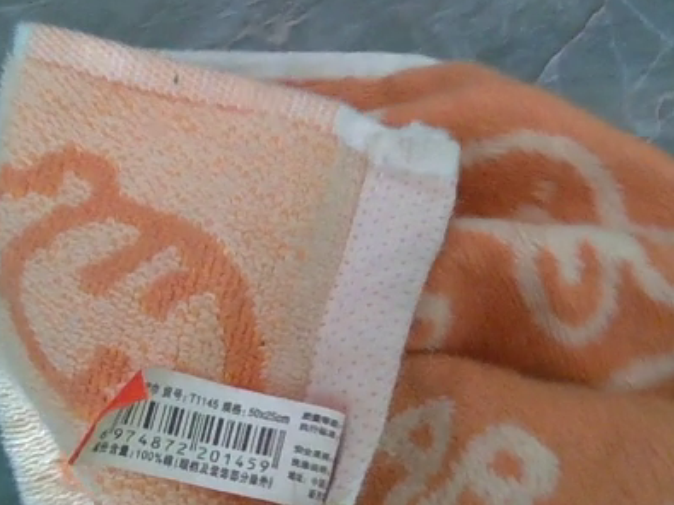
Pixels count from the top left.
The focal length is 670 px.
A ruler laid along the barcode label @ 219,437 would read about 4.2 centimetres.
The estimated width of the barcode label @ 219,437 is 1.7 centimetres.
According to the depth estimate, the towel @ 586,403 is 12.3 centimetres from the camera.
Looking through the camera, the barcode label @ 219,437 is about 11.2 centimetres away.
